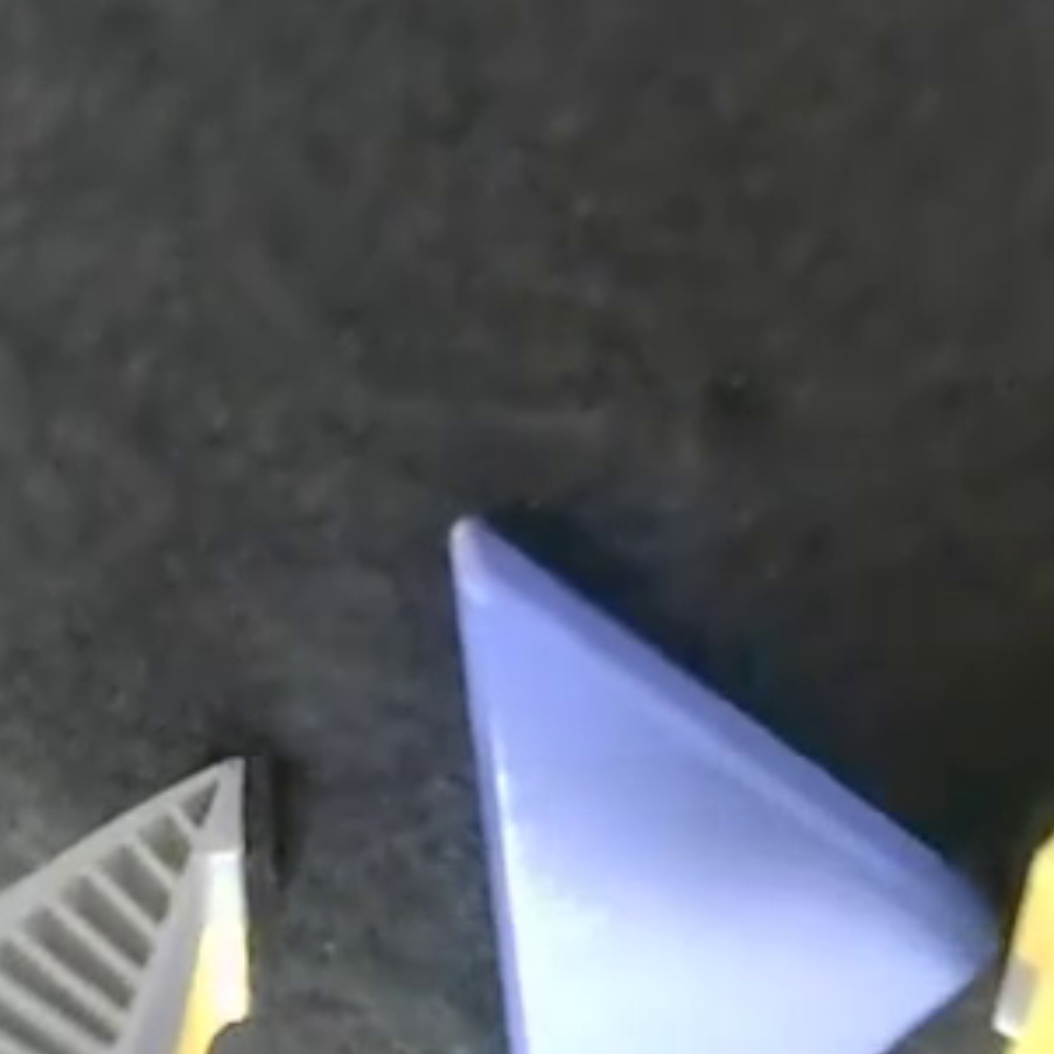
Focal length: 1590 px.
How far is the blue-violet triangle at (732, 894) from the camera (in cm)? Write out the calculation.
Actual size ≈ 3.3 cm
Endpoints: (495, 922), (958, 869)
Size in the image = √((958 - 495)² + (922 - 869)²) = 466 px
Distance from the camera = focal length × actual size / size in the image = 1590 × 3.3 / 466 = 11.3 cm
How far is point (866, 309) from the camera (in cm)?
9.8
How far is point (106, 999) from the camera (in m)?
0.099
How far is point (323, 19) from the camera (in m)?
0.093
